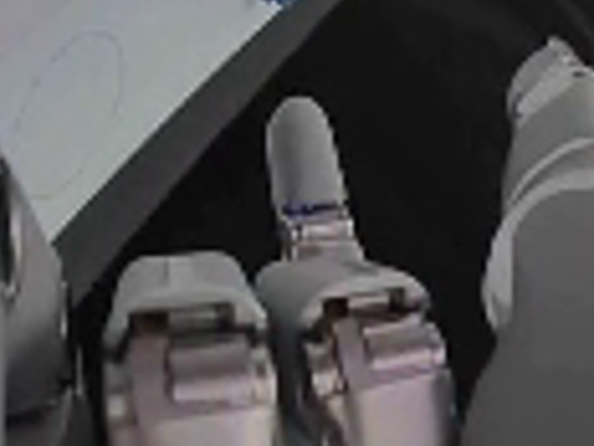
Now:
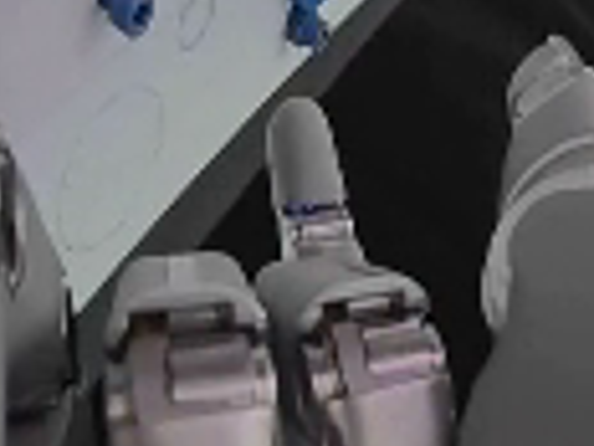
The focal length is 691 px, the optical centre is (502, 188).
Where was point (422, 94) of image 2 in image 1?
[395, 61]
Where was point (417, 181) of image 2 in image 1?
[385, 146]
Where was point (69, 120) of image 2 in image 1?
[25, 61]
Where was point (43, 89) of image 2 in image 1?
out of view
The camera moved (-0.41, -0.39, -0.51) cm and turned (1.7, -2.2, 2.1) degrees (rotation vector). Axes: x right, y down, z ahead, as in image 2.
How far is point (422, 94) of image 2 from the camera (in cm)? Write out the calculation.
In image 1: (395, 61)
Lens distortion: too large to triangulate
Depth by eye ≈ 94.8 cm
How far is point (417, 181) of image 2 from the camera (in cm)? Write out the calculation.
In image 1: (385, 146)
Lens distortion: too large to triangulate
Depth by eye ≈ 86.6 cm
